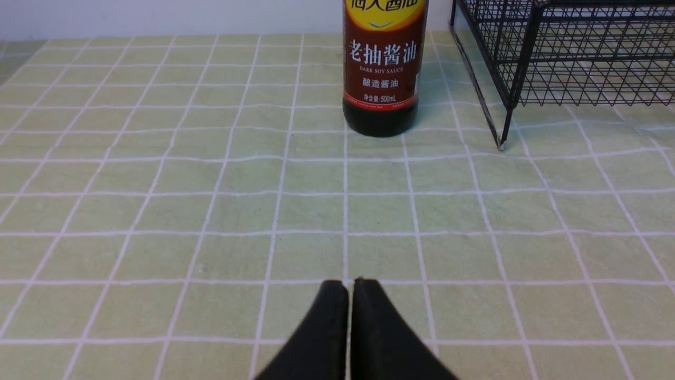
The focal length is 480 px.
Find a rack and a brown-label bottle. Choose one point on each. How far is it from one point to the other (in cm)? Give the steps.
Rack: pixel (575, 51), depth: about 50.0 cm
Brown-label bottle: pixel (385, 22), depth: about 33.3 cm
Offset in the image plane: about 21.6 cm
Depth offset = 50.0 - 33.3 = 16.7 cm
Total distance = sqrt(offset in the image plane^2 + depth offset^2) = sqrt(21.6^2 + 16.7^2) = 27.3 cm
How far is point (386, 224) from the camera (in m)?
0.33
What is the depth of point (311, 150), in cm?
39.2
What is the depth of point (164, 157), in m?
0.39
